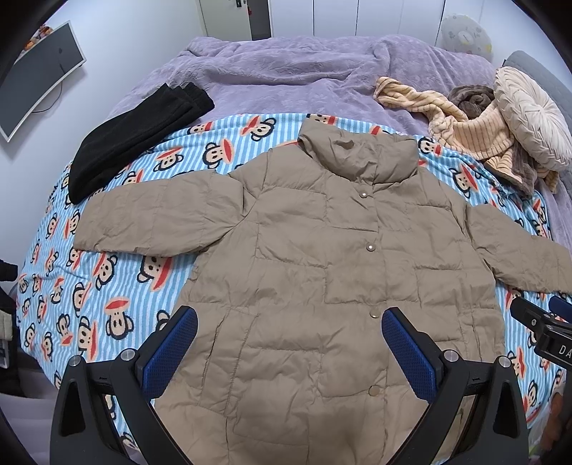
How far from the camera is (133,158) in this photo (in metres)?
0.438

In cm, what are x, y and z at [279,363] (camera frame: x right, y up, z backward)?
(-1.1, -14.2, -23.6)

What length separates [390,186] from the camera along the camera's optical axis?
372mm

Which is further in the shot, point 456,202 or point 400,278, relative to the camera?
point 456,202

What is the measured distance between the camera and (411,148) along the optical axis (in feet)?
1.164

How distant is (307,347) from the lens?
0.240 meters

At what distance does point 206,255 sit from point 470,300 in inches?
17.00

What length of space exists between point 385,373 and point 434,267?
0.184m

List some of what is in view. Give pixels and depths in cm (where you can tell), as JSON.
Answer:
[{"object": "folded black garment", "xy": [132, 132], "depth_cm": 43.1}, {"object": "tan puffer jacket", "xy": [322, 250], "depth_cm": 30.9}, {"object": "round cream cushion", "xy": [529, 114]}, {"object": "purple bedspread", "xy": [304, 72], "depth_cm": 55.0}, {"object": "monitor", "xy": [36, 75]}, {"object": "blue striped monkey-print blanket", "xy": [107, 286], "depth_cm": 31.2}]

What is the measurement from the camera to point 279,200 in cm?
33.7

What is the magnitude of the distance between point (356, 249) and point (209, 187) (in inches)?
10.05

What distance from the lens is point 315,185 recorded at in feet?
1.180

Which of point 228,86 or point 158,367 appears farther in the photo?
point 228,86

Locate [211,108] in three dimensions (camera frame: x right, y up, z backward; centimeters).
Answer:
(-21.8, 38.9, -51.7)

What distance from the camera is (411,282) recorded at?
0.288 meters

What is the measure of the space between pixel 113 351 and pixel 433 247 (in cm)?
58.3

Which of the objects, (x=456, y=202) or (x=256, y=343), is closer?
(x=256, y=343)

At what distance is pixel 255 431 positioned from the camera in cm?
19.8
